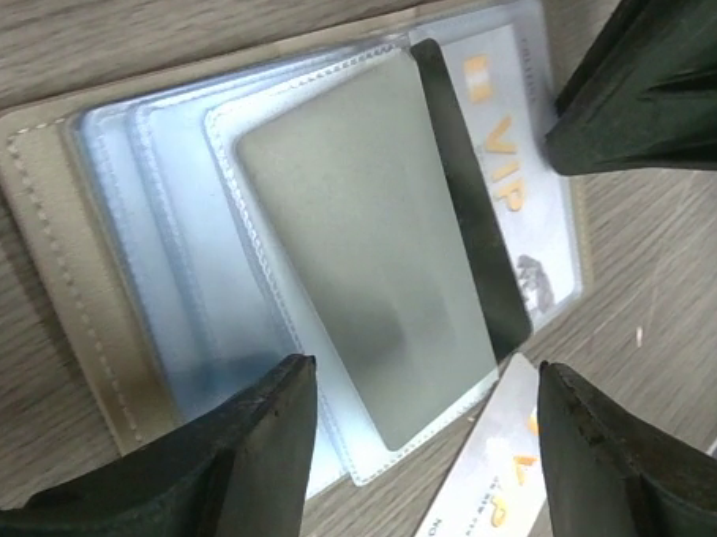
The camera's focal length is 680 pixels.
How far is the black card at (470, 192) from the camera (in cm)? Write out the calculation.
Real size ≈ 9.2 cm
Edges: (427, 40), (516, 349)
Size in pixels = sqrt((516 - 427)^2 + (349 - 40)^2) = 322 px
Distance from the camera = focal length * real size / size in pixels = 680 * 9.2 / 322 = 19.4 cm
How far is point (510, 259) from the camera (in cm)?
19.8
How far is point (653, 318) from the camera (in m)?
0.28
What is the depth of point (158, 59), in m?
0.13
